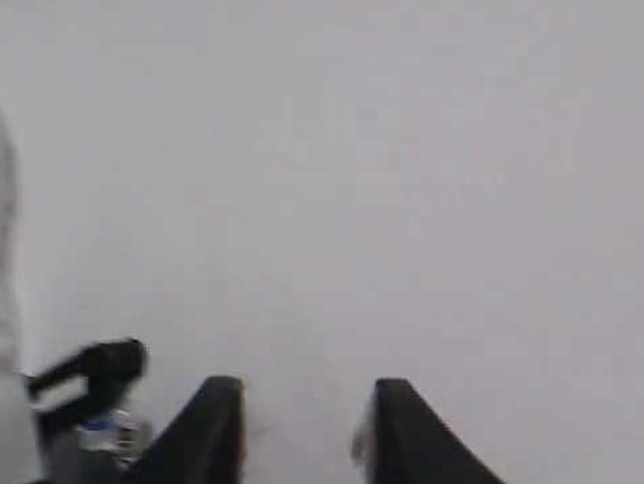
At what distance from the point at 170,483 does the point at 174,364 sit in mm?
1128

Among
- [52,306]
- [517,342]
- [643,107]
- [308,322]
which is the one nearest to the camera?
[643,107]

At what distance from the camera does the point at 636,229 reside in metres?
0.645

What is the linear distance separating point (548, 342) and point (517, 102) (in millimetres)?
258

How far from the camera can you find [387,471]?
0.103 m

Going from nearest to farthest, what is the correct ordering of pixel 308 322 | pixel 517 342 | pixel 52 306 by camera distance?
pixel 517 342
pixel 308 322
pixel 52 306

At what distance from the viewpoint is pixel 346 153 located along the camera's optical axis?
874mm

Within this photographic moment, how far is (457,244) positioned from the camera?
2.566 feet

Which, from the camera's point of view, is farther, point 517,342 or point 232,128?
point 232,128

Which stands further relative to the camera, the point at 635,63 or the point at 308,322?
the point at 308,322

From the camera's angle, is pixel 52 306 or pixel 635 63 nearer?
pixel 635 63

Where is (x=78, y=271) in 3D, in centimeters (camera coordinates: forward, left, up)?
(127.9, 47.7, -5.8)

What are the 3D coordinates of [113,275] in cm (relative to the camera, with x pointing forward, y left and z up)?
(121.8, 38.9, -6.2)

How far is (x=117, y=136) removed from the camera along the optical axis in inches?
46.20

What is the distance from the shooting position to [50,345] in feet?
4.446

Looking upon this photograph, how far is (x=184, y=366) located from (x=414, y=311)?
49.5 cm

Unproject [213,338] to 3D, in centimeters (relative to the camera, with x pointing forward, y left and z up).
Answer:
(109.8, 18.1, -16.1)

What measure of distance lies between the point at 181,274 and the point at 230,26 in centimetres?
41.3

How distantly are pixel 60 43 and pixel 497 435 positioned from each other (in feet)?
3.396

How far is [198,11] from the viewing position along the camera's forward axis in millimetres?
1023

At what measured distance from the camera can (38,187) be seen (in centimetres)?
133.2

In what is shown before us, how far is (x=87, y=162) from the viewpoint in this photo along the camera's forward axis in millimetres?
1229

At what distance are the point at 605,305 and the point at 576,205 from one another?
0.336ft
